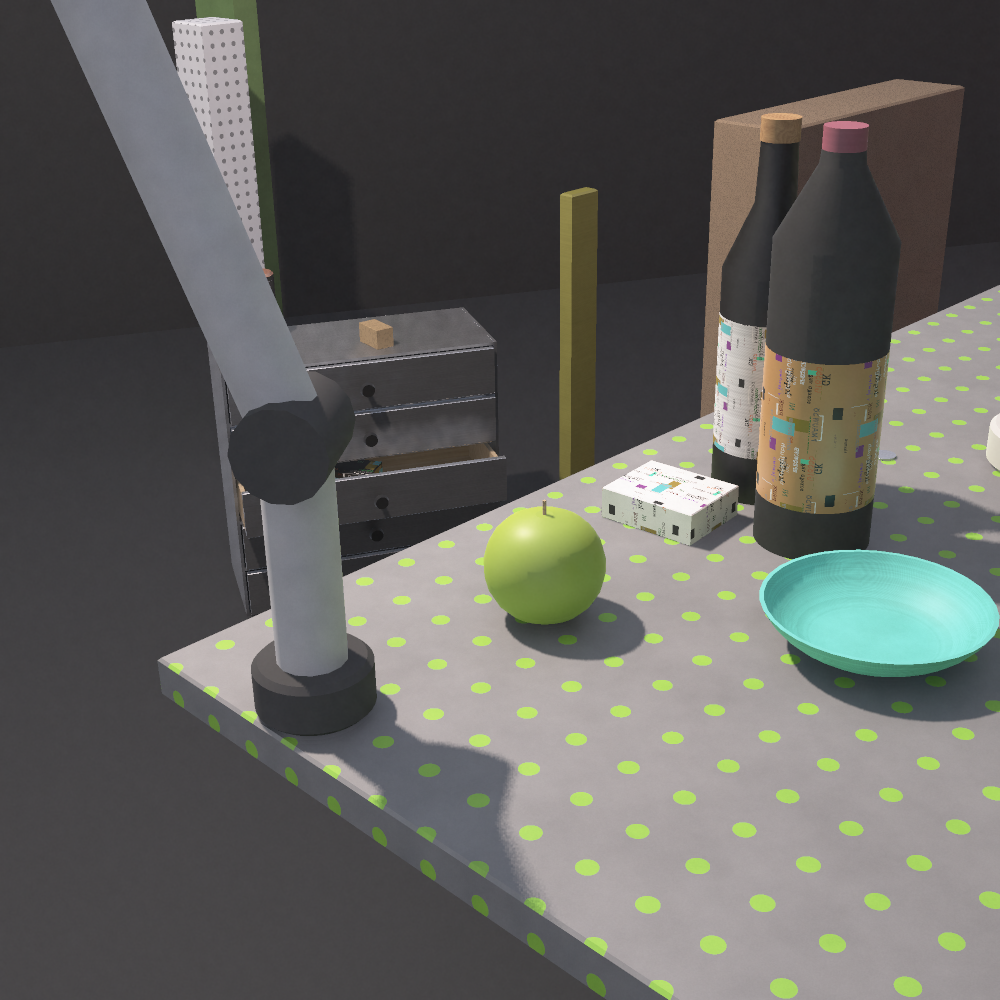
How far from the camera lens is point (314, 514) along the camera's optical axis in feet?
2.60

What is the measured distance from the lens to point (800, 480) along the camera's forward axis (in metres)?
1.01

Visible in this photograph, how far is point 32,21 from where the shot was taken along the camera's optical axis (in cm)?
386.6

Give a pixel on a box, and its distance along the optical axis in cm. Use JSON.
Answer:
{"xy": [670, 502], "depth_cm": 106.9}

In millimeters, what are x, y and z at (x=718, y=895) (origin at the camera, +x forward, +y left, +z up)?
(707, -111, -201)

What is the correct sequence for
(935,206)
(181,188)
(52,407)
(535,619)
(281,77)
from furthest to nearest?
1. (281,77)
2. (52,407)
3. (935,206)
4. (535,619)
5. (181,188)

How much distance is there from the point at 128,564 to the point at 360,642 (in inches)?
84.42

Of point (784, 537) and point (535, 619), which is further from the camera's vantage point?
point (784, 537)

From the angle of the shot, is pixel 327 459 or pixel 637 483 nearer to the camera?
pixel 327 459

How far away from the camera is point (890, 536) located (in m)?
1.07

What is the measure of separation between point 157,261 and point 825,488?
354.4 centimetres

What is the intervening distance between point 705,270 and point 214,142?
221.9 centimetres

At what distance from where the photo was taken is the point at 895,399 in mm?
1332

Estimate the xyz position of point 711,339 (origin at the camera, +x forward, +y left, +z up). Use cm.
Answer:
(249.7, -38.0, 28.8)

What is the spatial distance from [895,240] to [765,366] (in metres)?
0.13

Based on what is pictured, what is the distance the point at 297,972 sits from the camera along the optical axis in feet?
6.03

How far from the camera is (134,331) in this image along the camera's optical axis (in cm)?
429.8

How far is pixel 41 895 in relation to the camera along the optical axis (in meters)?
1.98
